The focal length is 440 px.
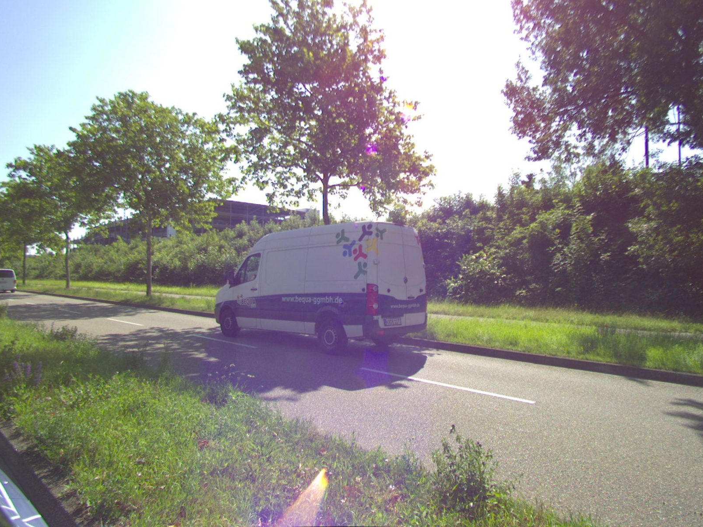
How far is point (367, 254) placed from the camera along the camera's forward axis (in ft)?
27.2

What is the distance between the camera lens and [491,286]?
22.1 meters

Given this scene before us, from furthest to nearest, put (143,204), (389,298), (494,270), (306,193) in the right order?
(143,204) > (494,270) > (306,193) > (389,298)

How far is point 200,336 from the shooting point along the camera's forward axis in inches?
446

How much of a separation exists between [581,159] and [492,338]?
11.4 metres

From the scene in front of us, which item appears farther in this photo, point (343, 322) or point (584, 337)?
point (584, 337)

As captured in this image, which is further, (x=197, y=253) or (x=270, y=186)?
(x=197, y=253)

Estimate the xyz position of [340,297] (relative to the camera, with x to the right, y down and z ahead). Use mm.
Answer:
(-211, 634, 8562)

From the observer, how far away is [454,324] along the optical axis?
27.9 feet

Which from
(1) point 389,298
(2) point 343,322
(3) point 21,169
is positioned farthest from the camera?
(3) point 21,169

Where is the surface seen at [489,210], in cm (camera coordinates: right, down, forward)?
(943, -352, 3017)

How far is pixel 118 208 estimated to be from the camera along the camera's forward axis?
88.2ft

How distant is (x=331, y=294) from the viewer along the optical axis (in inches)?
344

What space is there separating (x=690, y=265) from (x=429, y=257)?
1273 cm

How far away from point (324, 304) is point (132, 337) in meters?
5.45

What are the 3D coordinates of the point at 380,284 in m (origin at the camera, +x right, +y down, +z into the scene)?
(0.53, 0.37, 7.99)

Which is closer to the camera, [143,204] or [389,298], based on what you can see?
[389,298]

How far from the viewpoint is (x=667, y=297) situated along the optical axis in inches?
675

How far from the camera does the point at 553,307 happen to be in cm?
1974

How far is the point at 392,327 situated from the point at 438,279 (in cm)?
124

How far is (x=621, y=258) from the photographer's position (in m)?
19.7

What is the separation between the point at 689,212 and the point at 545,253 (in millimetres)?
8296

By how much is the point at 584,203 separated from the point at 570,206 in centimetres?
71
